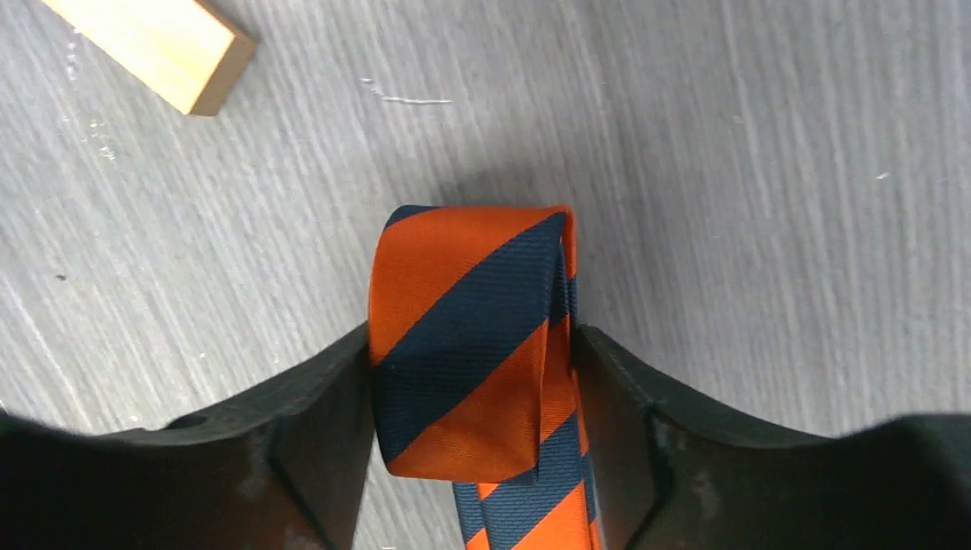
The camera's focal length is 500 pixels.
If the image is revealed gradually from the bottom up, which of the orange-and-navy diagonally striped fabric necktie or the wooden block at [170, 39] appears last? The wooden block
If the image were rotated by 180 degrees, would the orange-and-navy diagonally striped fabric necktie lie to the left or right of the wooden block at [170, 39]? Left
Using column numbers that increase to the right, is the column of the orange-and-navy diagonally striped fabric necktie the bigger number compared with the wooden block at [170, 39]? Yes
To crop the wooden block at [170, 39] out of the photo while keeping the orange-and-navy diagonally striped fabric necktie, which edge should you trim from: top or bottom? Top
